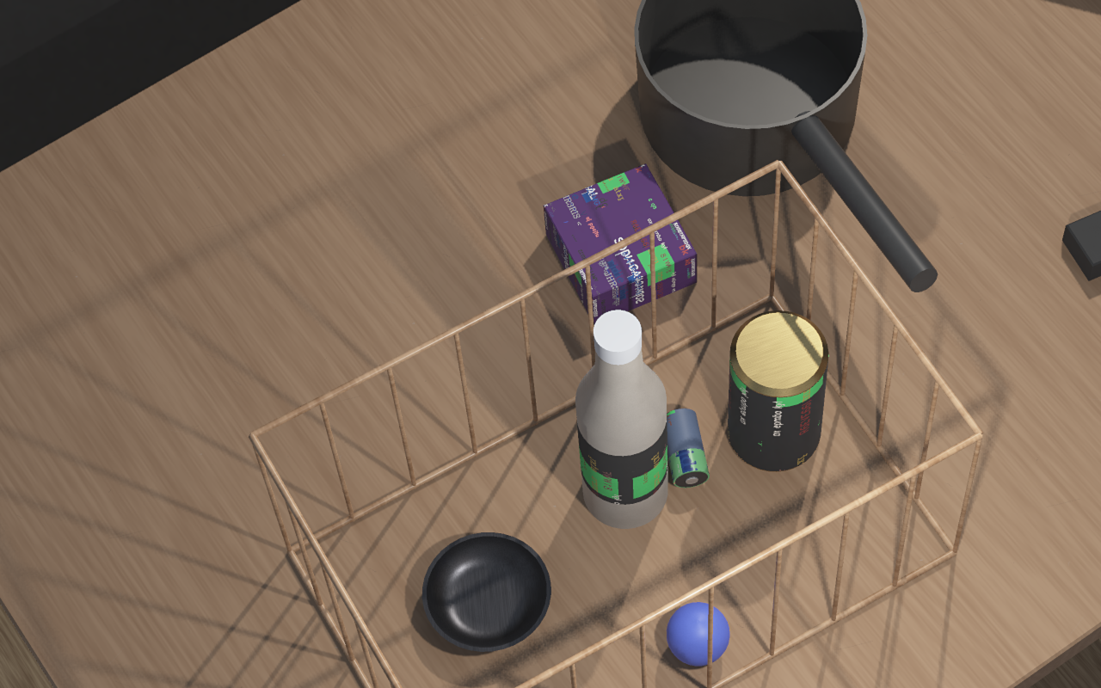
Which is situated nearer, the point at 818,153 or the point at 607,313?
the point at 607,313

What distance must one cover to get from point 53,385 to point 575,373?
38.1 centimetres

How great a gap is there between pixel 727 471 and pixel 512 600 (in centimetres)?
18.0

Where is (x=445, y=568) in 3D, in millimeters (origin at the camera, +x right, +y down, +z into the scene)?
(-73, 155, 1772)

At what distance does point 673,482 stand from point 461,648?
0.189m

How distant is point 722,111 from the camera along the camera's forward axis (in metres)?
1.952

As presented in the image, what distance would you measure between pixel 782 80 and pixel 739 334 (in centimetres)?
31.3

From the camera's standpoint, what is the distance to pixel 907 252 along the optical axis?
174.9cm

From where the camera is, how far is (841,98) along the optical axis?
185.4 centimetres

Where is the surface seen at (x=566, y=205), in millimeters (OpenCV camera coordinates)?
(12, -101, 1873)

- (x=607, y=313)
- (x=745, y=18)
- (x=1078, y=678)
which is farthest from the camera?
(x=1078, y=678)

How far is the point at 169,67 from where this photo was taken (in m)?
2.249

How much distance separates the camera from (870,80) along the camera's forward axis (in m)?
1.964

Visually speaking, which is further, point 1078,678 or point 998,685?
point 1078,678

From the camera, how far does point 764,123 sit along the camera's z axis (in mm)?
1945

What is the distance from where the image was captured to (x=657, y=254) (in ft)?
6.068

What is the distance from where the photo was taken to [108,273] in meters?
1.914
